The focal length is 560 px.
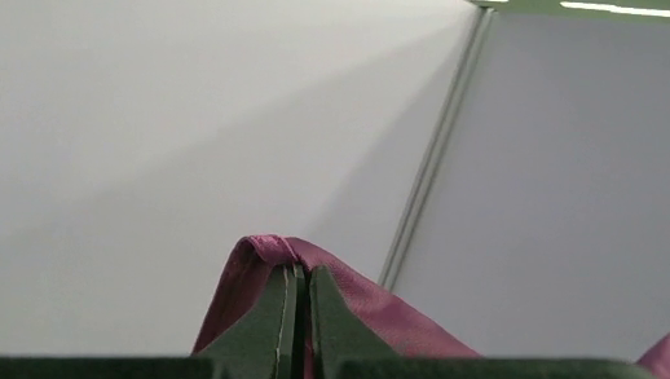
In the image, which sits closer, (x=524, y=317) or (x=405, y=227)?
(x=524, y=317)

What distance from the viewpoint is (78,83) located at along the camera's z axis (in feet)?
2.284

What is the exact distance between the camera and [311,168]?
983mm

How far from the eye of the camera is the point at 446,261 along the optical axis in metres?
1.122

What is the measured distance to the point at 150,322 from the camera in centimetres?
88.4

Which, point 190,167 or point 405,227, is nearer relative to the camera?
point 190,167

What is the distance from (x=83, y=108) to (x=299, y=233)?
17.53 inches

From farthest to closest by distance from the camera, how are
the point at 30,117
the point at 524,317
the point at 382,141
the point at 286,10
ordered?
1. the point at 382,141
2. the point at 524,317
3. the point at 286,10
4. the point at 30,117

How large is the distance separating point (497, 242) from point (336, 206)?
31.0cm

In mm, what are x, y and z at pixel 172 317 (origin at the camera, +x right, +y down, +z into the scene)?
(-270, 212, 907)

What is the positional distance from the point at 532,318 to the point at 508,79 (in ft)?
1.527

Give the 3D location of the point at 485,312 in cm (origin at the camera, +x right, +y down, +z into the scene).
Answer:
(28.0, 22.9, 104.3)

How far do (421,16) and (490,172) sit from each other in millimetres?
328

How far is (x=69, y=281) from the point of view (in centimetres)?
77.6

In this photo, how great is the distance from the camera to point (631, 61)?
972mm

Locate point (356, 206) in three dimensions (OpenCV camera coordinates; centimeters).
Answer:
(4.0, 3.3, 108.7)

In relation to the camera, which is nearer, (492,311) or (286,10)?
(286,10)

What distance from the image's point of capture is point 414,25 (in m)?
1.033

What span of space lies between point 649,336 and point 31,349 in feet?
3.007

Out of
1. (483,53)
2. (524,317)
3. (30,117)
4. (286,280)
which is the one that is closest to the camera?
(286,280)

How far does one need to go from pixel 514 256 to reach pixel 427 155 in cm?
27.7

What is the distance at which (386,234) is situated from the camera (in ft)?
3.843

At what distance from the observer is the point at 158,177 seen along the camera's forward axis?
0.809 metres
